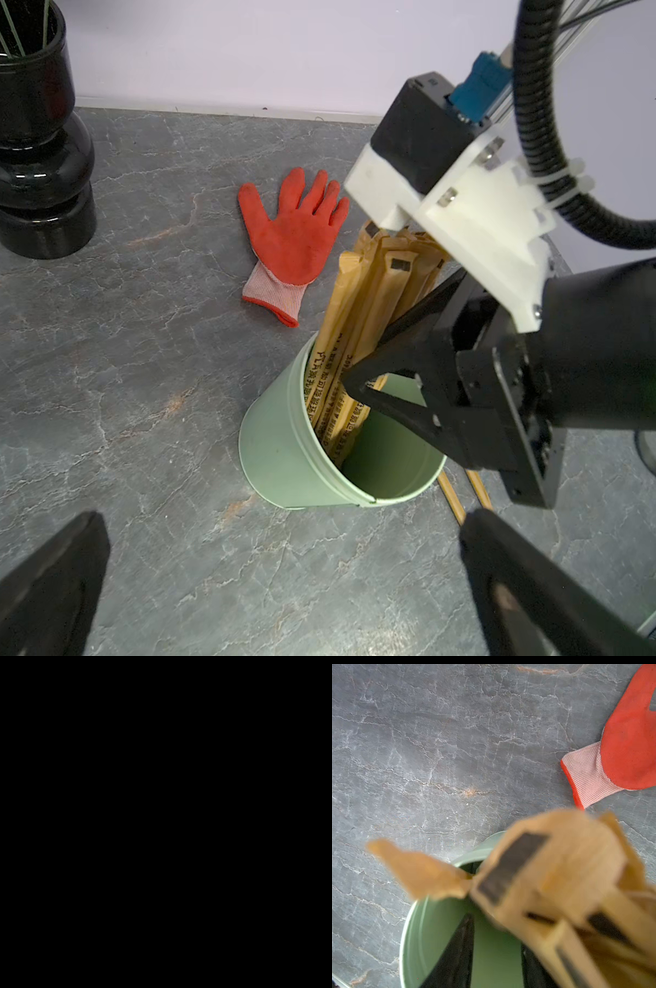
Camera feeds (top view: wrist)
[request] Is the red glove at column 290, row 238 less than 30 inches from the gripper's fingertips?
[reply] yes
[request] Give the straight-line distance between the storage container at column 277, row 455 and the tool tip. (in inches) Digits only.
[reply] 6.1
